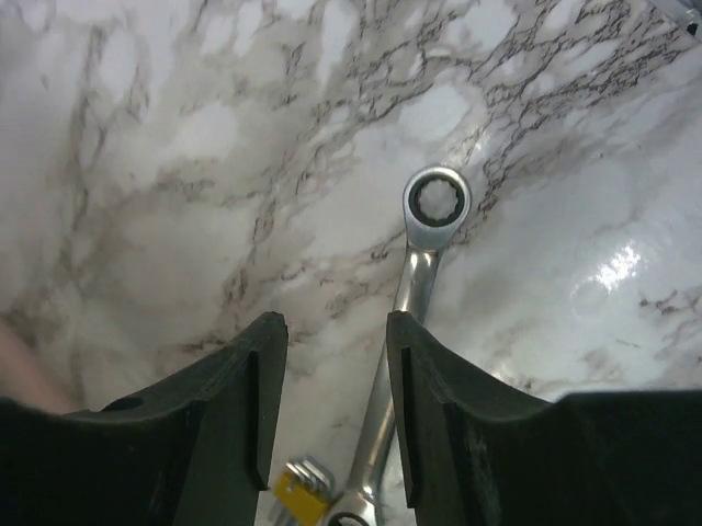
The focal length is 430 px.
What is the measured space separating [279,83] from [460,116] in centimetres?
9.5

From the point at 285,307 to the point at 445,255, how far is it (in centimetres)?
9.6

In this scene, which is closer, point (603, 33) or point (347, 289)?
point (603, 33)

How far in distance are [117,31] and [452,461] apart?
0.291 m

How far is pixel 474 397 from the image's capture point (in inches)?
2.97

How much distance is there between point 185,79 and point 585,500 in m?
0.266

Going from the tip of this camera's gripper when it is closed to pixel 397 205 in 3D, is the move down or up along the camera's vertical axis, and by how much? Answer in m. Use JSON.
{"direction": "up", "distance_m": 0.050}

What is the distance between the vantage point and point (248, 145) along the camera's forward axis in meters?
0.236

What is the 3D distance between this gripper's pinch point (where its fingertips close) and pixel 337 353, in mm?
100

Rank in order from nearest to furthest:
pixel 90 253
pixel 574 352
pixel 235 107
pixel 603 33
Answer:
1. pixel 603 33
2. pixel 574 352
3. pixel 235 107
4. pixel 90 253

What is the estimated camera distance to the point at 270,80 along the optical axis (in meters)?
0.226

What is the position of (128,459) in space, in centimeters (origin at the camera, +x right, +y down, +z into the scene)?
(-2.6, 2.2, 4.8)

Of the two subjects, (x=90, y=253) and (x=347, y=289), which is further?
(x=90, y=253)

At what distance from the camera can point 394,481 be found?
248 mm

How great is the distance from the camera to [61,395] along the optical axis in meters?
0.314

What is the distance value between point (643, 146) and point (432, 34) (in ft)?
0.347

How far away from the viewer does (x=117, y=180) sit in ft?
0.871

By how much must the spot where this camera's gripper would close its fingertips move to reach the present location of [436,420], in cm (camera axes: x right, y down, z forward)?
(1.9, 0.5, -8.2)

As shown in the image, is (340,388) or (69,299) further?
(69,299)

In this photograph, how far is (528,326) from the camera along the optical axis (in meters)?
0.211

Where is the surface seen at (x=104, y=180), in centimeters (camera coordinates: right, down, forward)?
(-15.7, -5.3, 26.8)

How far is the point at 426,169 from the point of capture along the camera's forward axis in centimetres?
20.4

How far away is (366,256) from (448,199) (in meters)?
0.051

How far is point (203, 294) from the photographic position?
10.33 inches

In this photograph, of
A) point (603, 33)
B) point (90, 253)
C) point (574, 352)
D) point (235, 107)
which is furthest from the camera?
point (90, 253)

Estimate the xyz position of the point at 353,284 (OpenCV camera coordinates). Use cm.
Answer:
(0.0, 1.0, 23.3)

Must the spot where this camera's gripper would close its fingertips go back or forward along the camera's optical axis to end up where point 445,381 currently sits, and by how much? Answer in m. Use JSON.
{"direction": "back", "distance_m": 0.065}
